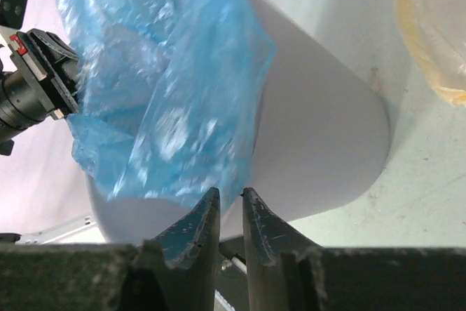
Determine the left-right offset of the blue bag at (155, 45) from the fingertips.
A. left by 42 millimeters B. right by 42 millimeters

A. left by 42 millimeters

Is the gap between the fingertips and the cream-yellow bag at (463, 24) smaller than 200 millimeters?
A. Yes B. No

B. No

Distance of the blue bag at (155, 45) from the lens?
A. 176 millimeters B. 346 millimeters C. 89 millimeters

A. 176 millimeters

